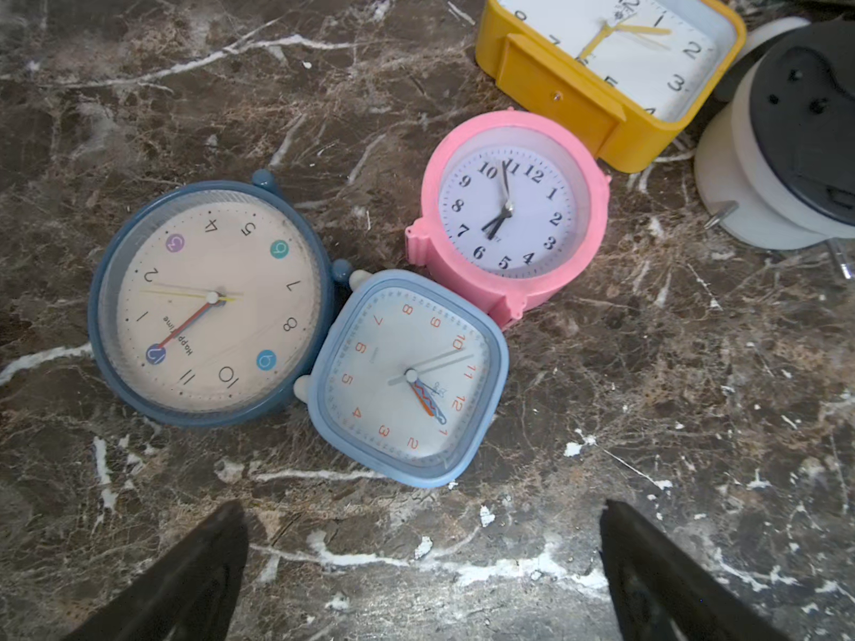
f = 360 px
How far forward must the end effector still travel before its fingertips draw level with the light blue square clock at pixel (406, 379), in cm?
About 8.8 cm.
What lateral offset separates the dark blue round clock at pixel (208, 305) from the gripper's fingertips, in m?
It comes to 0.115 m to the left.
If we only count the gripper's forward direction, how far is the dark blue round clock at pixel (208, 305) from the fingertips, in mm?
112 mm or so.
